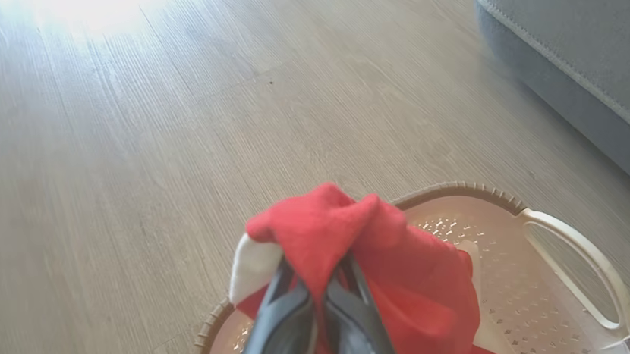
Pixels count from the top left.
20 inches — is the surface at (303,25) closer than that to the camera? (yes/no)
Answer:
no
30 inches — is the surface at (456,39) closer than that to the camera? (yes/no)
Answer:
yes
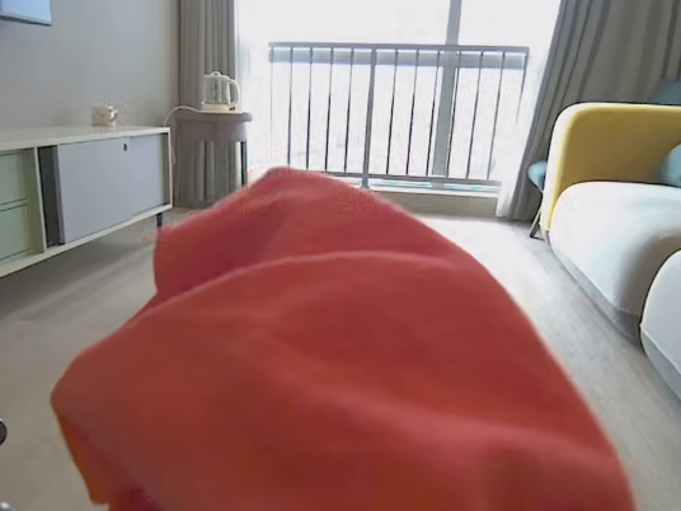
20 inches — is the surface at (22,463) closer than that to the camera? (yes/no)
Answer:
no
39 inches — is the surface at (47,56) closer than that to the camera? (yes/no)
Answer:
no
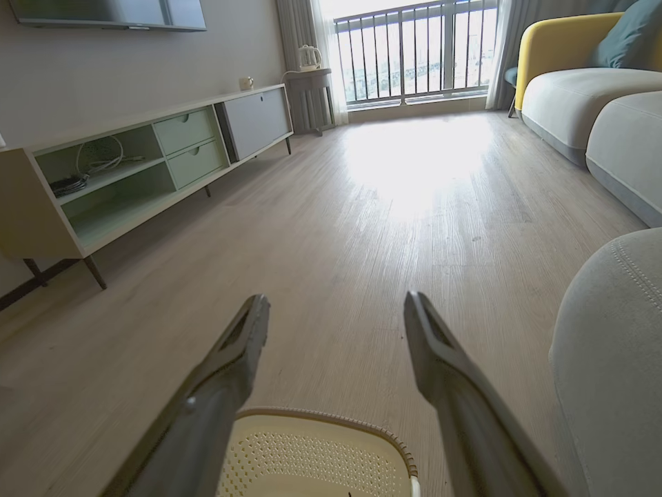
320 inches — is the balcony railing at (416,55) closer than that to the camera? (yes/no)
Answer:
yes
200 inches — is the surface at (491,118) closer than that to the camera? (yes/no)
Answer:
yes
